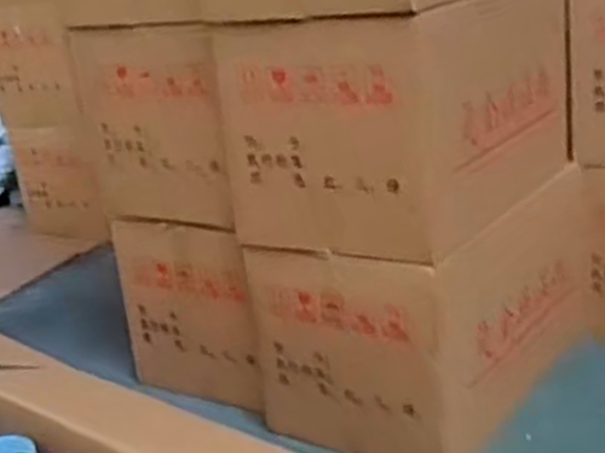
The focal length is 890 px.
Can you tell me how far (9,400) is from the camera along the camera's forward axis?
122.1cm

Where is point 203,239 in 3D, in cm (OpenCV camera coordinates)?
(-19.7, 2.7, 178.6)

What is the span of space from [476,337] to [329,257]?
0.969 ft

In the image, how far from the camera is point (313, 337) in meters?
1.609

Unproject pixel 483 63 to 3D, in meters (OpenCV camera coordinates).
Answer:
(0.306, -0.276, 1.519)

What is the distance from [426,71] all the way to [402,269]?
12.83 inches

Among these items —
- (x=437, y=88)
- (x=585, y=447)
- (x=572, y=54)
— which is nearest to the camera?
(x=437, y=88)

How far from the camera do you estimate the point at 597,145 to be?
6.086 ft

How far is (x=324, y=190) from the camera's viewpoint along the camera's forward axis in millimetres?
1514

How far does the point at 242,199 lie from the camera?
1.625 m

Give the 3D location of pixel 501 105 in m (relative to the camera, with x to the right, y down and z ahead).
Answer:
(0.349, -0.212, 1.573)

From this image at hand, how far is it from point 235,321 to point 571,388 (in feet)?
2.230

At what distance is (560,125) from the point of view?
73.93 inches

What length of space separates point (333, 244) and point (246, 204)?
18.9 cm

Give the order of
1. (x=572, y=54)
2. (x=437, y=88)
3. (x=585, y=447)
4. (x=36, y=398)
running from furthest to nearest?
1. (x=572, y=54)
2. (x=585, y=447)
3. (x=437, y=88)
4. (x=36, y=398)

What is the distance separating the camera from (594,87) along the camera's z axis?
5.968 feet

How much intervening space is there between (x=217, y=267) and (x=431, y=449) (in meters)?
0.567

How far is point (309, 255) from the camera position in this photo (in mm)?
1585

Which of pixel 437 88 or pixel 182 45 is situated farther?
pixel 182 45

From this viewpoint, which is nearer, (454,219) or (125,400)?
(125,400)

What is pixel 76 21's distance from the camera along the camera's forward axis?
1738 millimetres

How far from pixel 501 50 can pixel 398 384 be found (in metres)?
0.607

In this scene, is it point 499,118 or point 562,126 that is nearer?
point 499,118
